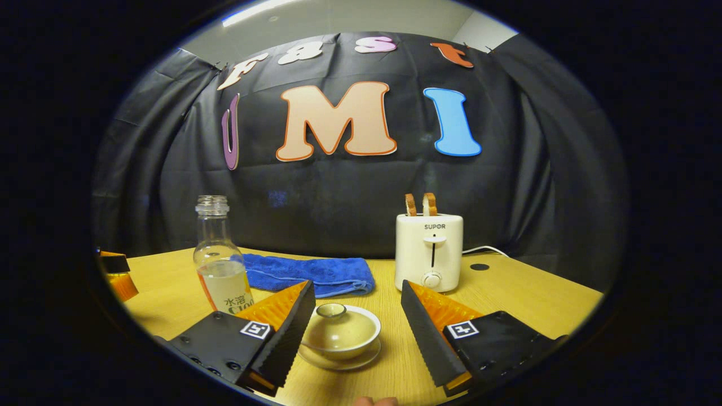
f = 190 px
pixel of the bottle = (222, 265)
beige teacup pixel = (338, 333)
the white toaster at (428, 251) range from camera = 29.0 cm
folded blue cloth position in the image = (307, 273)
